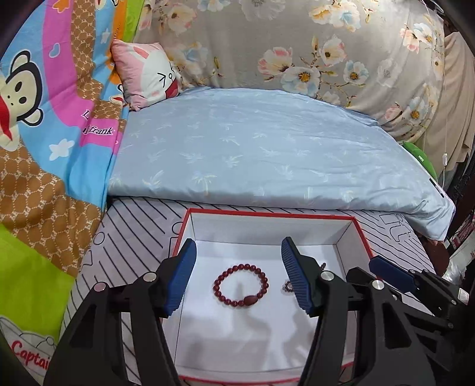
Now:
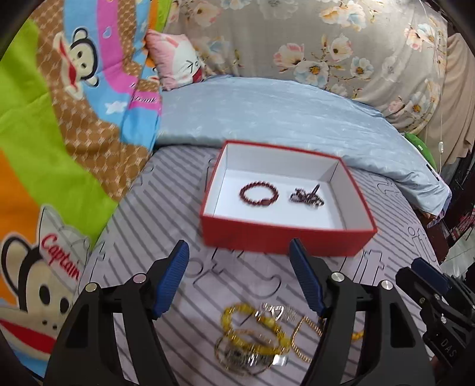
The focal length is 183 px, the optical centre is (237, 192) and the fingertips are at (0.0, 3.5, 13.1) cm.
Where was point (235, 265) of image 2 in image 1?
out of view
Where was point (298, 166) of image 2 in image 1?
[295, 234]
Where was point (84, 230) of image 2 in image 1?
[42, 331]
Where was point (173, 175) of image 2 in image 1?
[127, 252]
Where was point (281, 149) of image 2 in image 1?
[270, 217]
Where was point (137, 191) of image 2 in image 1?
[86, 277]
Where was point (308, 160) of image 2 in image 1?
[309, 225]
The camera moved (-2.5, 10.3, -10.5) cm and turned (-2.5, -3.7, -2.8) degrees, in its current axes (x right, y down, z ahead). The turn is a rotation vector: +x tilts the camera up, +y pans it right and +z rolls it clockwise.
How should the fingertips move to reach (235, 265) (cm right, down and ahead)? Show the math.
Match in image 1: out of view, so can't triangulate
Depth by eye: about 21.8 cm
Right of the camera: about -0.2 cm
Down from the camera: about 9.1 cm
Offset = (right, down, depth) - fingertips = (-0.2, 9.1, 21.8) - (0.0, 3.5, 13.1) = (-0.2, 5.6, 8.7) cm
If I closed now, would that point be between the fingertips? no
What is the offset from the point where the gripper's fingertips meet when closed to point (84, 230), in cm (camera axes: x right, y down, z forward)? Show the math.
Match in image 1: (42, 331)
Lens distortion: too large to triangulate
Depth by eye: about 19.2 cm
Right of the camera: about -22.4 cm
Down from the camera: about 5.5 cm
Offset = (right, down, depth) - fingertips = (-22.4, 5.5, 19.2) - (0.0, 3.5, 13.1) = (-22.4, 2.0, 6.1) cm
If I closed now, would that point be between the fingertips? no
